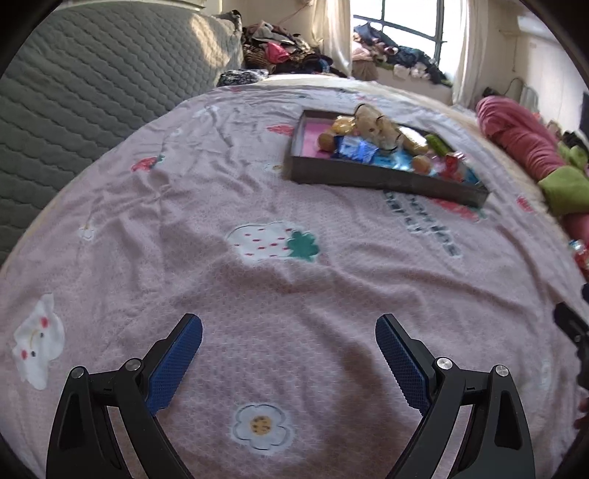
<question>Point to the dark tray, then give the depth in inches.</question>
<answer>[383, 181], 10 inches</answer>
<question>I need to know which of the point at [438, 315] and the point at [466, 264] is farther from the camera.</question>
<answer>The point at [466, 264]</answer>
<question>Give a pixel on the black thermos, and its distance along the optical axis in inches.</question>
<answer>Not in the image</answer>
